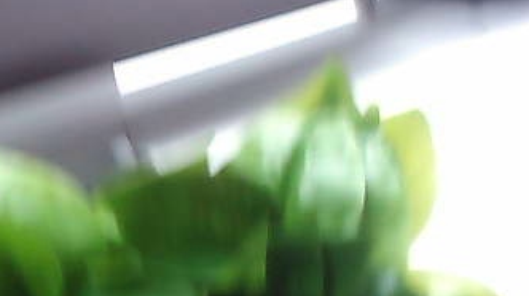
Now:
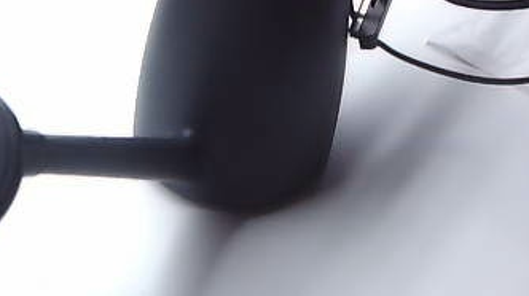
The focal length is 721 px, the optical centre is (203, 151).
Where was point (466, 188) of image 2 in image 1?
out of view
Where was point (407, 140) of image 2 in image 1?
out of view
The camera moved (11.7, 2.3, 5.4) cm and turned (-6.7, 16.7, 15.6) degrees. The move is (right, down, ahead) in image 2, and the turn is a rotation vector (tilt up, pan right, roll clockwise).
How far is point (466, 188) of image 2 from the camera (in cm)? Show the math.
Match in image 1: out of view, so can't triangulate
Depth by eye: about 48.0 cm
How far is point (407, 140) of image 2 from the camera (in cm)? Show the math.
Match in image 1: out of view, so can't triangulate
Depth by eye: about 50.5 cm
